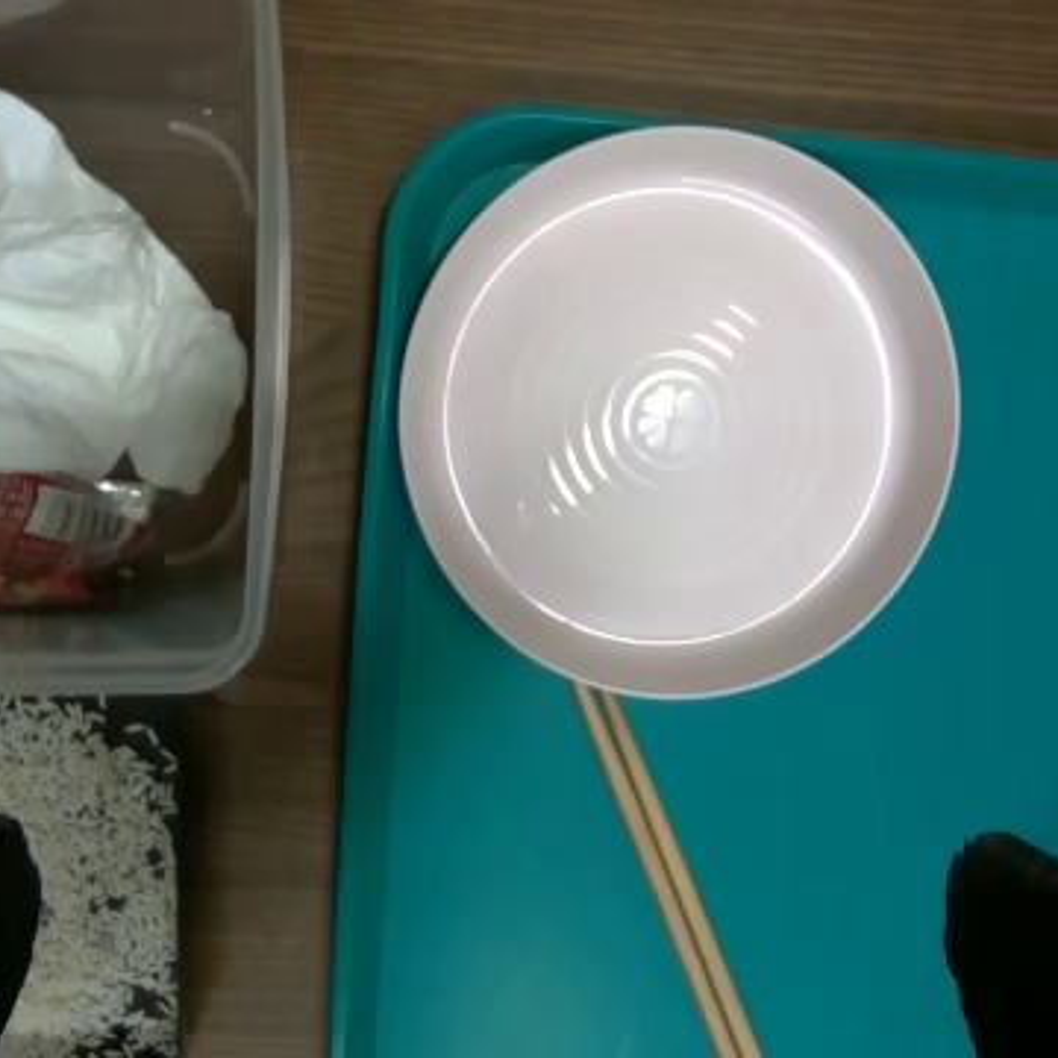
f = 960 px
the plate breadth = 187 millimeters
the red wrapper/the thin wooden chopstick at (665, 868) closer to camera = The red wrapper
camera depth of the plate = 328 millimeters
